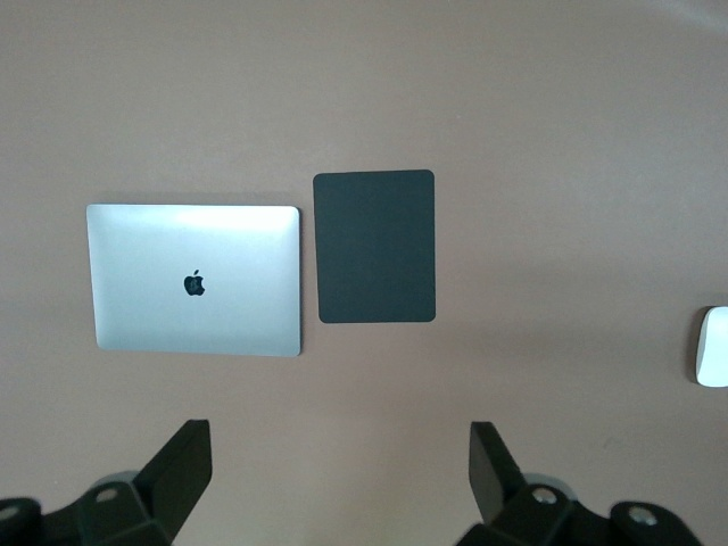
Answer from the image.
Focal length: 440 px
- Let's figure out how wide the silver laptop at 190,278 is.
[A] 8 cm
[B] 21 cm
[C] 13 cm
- [B] 21 cm
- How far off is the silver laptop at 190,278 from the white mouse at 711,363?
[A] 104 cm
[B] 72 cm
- [B] 72 cm
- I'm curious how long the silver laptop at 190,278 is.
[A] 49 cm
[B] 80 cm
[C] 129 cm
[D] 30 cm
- [D] 30 cm
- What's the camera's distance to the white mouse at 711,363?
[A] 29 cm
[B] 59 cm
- [B] 59 cm
